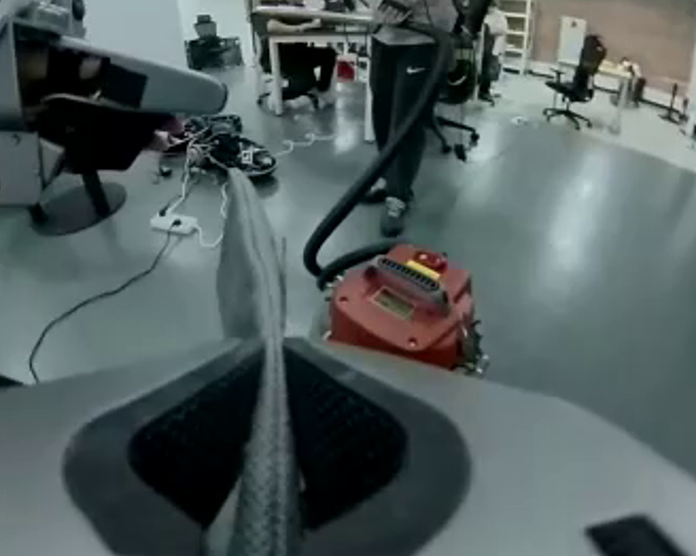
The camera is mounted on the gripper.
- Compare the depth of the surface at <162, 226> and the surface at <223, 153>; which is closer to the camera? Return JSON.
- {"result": "surface at <162, 226>"}
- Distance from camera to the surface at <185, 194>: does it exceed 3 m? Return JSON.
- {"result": false}
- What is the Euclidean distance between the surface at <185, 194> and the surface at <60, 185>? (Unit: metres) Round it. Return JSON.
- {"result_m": 1.0}
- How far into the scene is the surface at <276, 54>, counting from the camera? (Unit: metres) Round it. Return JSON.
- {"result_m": 2.4}
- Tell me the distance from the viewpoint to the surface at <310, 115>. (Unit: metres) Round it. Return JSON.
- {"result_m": 2.8}
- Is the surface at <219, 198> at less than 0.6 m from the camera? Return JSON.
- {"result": false}
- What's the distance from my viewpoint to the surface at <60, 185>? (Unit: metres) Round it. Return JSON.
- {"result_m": 1.5}
